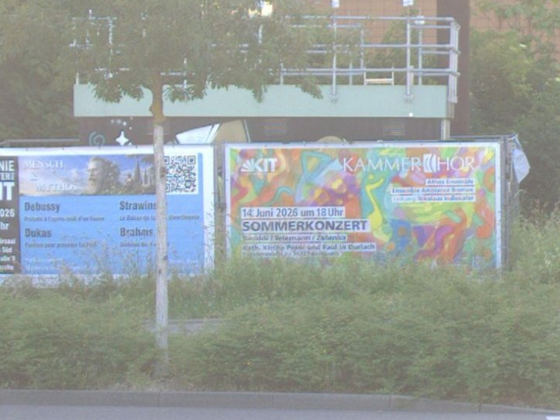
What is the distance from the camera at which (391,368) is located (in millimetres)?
22121

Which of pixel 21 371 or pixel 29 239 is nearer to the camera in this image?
pixel 21 371

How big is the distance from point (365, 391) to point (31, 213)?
38.0ft

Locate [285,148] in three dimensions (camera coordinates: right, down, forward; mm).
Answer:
(72, -753, 32332)

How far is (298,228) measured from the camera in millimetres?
32367

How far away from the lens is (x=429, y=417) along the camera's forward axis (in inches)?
831

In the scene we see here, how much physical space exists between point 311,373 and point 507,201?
34.9 ft

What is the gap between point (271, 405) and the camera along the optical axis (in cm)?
2210

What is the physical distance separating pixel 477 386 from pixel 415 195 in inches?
425

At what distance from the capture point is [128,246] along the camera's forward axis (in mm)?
32785

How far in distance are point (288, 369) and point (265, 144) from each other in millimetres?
9997

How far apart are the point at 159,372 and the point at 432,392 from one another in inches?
101

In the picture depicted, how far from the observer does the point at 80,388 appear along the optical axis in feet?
74.5

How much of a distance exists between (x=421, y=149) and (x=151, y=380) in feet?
33.4

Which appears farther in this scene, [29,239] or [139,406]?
[29,239]

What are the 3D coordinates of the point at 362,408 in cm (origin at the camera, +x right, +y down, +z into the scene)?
(68, 164, 2187)

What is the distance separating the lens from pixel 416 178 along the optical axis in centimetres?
3245

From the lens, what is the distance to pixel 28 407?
72.8ft

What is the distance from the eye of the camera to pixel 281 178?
32343 mm

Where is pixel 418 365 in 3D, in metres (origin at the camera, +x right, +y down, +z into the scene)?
(1.17, 1.31, 22.22)
